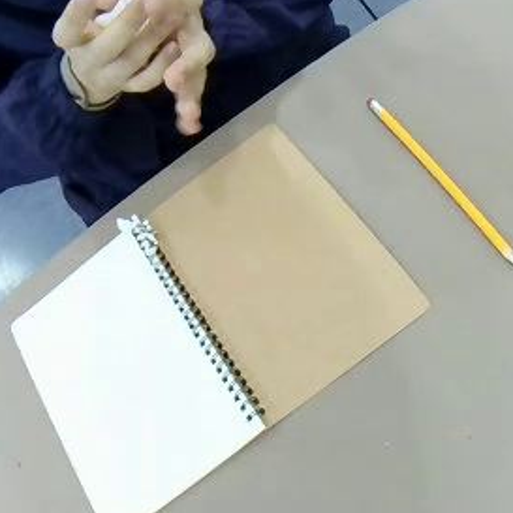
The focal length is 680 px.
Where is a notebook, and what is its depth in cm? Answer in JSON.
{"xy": [232, 303], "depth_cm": 49.1}
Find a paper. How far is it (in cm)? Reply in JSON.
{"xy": [143, 414], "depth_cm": 48.3}
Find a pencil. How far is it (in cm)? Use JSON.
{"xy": [382, 113], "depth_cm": 49.6}
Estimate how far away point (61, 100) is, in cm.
47.8
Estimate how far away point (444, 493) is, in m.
0.41
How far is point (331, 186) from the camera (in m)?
0.50
